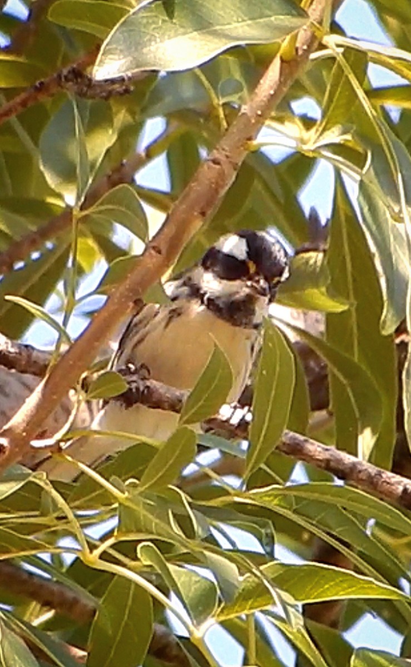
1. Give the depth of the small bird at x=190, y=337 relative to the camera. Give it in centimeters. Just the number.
83.4
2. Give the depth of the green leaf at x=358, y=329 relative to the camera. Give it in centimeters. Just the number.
70.7
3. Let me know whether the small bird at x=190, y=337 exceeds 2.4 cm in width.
yes
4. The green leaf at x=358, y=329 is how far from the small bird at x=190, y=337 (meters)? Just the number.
0.136
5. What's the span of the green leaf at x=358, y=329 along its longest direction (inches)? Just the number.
3.2
